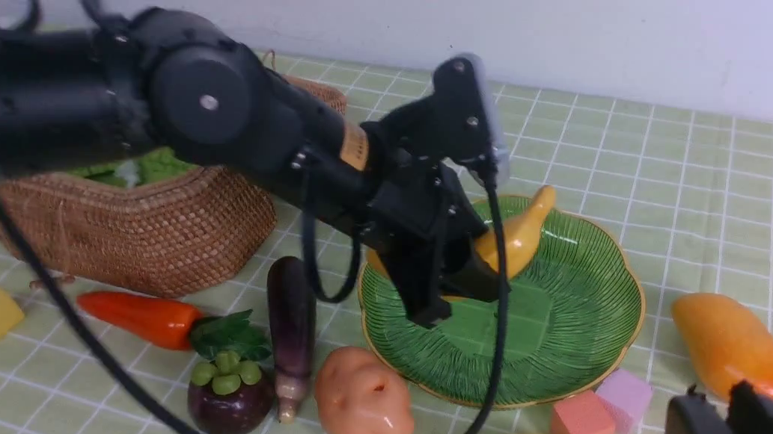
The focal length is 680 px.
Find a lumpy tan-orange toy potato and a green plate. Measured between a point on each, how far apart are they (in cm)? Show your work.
Lumpy tan-orange toy potato: pixel (363, 397), depth ≈ 49.9 cm
Green plate: pixel (575, 312), depth ≈ 62.1 cm
Offset across the image ≈ 18.7 cm
Depth offset = 62.1 − 49.9 = 12.2 cm
Straight-line distance = √(offset across the image² + depth offset²) = √(18.7² + 12.2²) = 22.3 cm
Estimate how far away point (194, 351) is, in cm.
60.9
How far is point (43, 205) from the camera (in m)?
0.602
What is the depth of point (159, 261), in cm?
61.5
